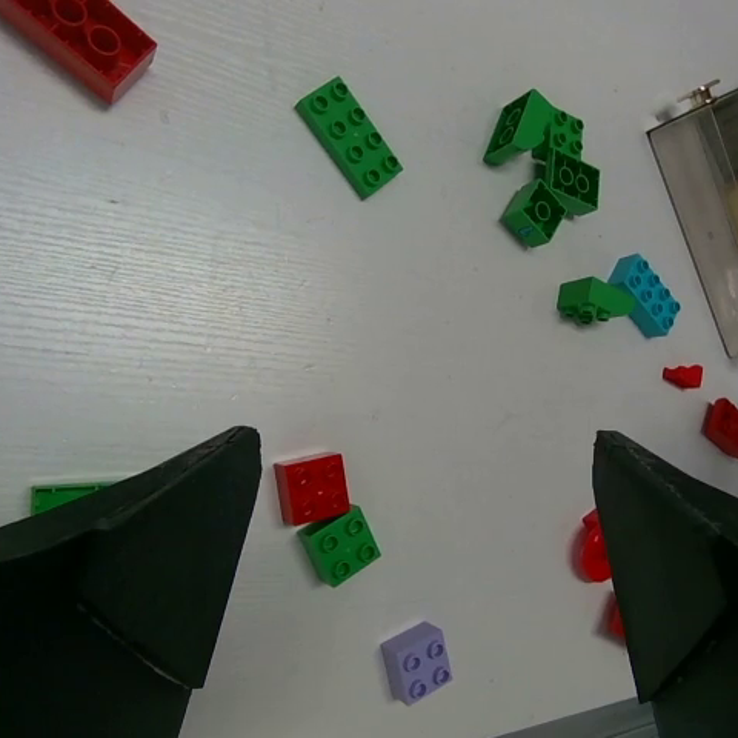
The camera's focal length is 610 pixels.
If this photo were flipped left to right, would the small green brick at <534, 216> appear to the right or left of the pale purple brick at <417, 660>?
left
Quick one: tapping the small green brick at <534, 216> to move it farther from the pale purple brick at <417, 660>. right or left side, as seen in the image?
left
